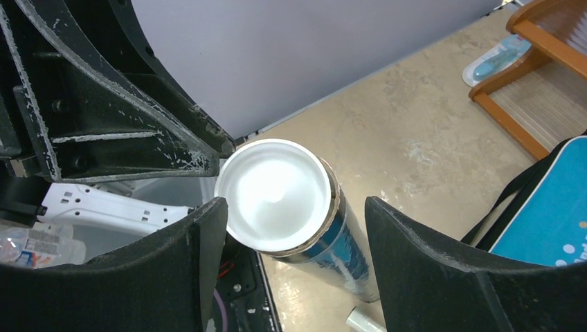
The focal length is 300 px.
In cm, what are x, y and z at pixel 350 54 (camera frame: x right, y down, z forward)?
(11.6, -26.4, 67.7)

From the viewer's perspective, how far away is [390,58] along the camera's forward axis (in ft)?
2.374

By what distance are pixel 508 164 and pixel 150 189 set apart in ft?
2.569

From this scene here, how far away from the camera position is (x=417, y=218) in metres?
0.522

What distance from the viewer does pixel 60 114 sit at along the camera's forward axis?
5.82 inches

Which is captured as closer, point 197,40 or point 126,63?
point 126,63

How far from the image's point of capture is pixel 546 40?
1.370 feet

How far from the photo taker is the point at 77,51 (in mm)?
135

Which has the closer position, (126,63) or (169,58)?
(126,63)

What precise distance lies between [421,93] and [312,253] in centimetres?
55.9

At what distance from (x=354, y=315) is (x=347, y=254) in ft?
0.949

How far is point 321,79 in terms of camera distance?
0.710 m

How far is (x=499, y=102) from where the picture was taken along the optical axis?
1.848ft

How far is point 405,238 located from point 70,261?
847 mm

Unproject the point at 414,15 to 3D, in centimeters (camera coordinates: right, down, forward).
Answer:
(25.0, -33.7, 64.7)

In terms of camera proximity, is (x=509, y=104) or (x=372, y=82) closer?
(x=509, y=104)

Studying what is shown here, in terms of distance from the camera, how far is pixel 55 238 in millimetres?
671

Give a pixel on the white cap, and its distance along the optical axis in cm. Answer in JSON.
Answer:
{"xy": [273, 194], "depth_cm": 17.7}
